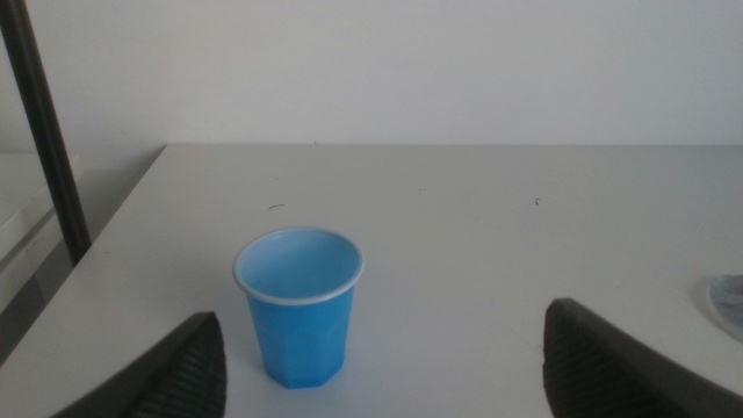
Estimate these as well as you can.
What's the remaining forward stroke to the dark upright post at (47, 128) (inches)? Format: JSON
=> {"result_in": 11.8}
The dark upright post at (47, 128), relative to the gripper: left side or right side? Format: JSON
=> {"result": "left"}
